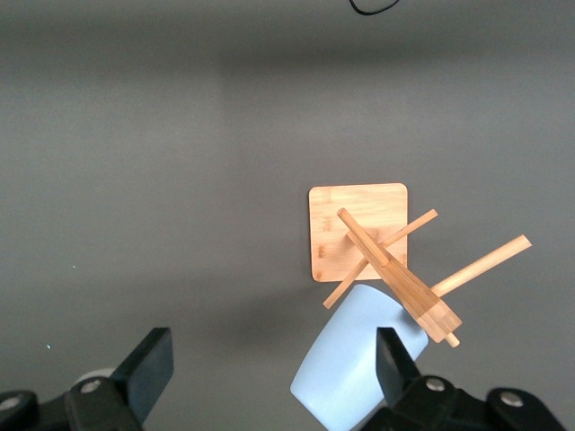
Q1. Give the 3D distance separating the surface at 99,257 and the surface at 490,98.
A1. 28.0in

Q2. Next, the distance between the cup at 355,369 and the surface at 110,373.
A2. 21.5in

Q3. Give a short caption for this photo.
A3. Wooden utensils and a cup on a table

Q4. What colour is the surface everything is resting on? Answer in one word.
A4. Grey

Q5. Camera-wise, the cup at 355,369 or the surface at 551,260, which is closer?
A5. The cup at 355,369

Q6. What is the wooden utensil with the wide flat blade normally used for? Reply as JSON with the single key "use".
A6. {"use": "stirring and turning food while cooking"}

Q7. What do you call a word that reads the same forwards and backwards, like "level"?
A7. A palindrome

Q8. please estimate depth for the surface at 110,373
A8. 24.5in

